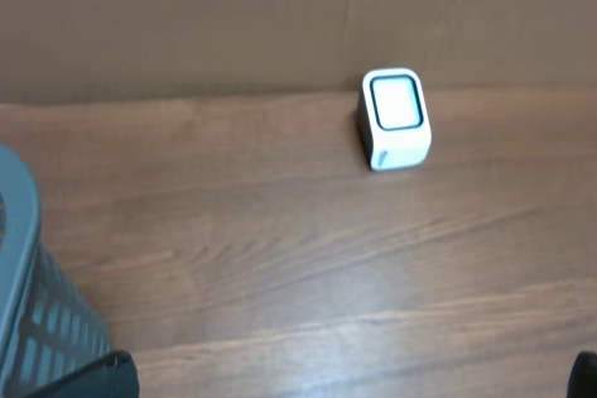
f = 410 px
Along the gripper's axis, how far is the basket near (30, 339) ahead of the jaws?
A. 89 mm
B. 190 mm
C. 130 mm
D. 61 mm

C

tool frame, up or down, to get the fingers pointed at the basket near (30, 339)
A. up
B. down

B

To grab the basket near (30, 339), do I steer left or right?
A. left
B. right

A

